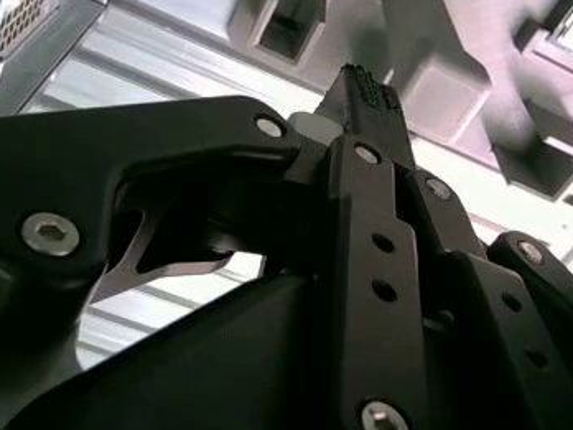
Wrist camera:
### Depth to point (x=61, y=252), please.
7.5 cm

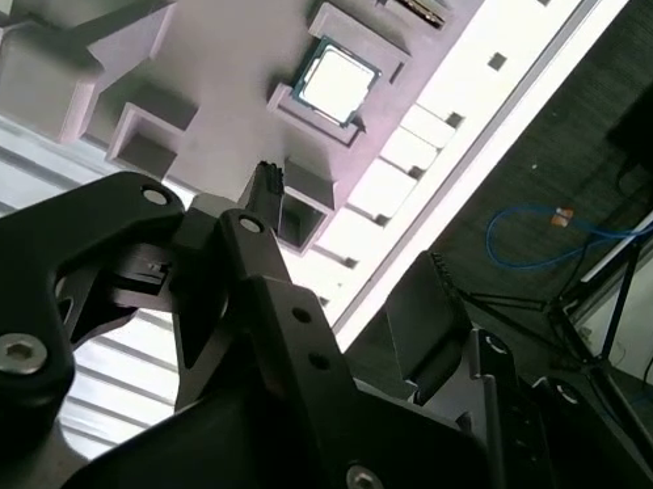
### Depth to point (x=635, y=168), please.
126.6 cm

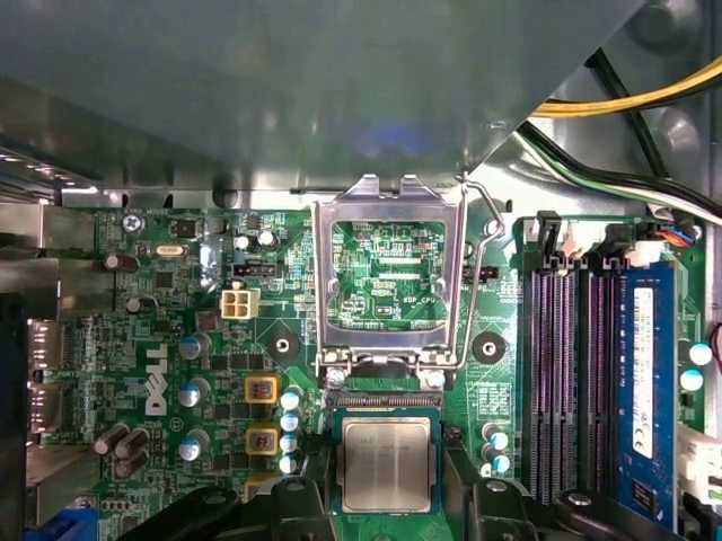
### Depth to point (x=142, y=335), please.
16.3 cm

